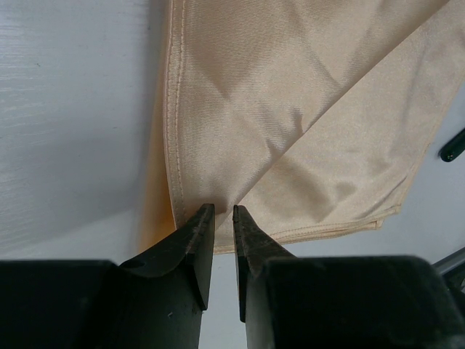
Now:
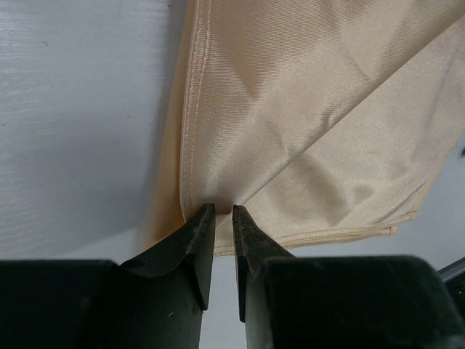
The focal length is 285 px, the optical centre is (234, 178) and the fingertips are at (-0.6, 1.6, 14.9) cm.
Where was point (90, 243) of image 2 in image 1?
[84, 242]
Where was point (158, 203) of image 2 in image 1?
[147, 203]
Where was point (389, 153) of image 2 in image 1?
[368, 151]
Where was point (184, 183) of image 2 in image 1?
[172, 185]
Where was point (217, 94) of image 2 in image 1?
[196, 102]
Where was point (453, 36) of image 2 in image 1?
[419, 40]
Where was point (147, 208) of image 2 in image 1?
[137, 208]
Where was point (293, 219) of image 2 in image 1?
[278, 218]
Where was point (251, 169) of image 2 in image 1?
[239, 171]
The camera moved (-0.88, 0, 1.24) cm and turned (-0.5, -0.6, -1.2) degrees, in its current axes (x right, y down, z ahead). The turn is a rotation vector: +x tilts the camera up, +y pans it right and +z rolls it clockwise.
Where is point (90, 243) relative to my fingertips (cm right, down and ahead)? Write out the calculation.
Match in image 1: (84, 242)
Lens distortion: small
Corrected for the turn = (84, 242) rotated by (0.5, 0.6, 1.2) degrees = (87, 236)
Parallax in y = 236 - 243 = -7 px, too small to triangulate
Depth by eye ≈ 14.0 cm
Right of the camera = (x - centre x) * depth / focal length = (90 - 234) * 14.0 / 285 = -7.1 cm
Down from the camera = (y - centre y) * depth / focal length = (243 - 178) * 14.0 / 285 = 3.2 cm
Offset = (right, down, depth) - fingertips = (-7.1, 3.2, 14.0) - (-0.6, 1.6, 14.9) = (-6.5, 1.6, -0.9) cm
Between the fingers? no
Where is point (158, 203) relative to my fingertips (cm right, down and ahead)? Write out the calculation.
Match in image 1: (147, 203)
Lens distortion: small
Corrected for the turn = (147, 203) rotated by (0.5, 0.6, 1.2) degrees = (150, 199)
Parallax in x = 150 - 158 = -8 px, too small to triangulate
Depth by eye ≈ 14.6 cm
Right of the camera = (x - centre x) * depth / focal length = (158 - 234) * 14.6 / 285 = -3.9 cm
Down from the camera = (y - centre y) * depth / focal length = (203 - 178) * 14.6 / 285 = 1.3 cm
Offset = (right, down, depth) - fingertips = (-3.9, 1.3, 14.6) - (-0.6, 1.6, 14.9) = (-3.3, -0.3, -0.3) cm
Between the fingers? maybe
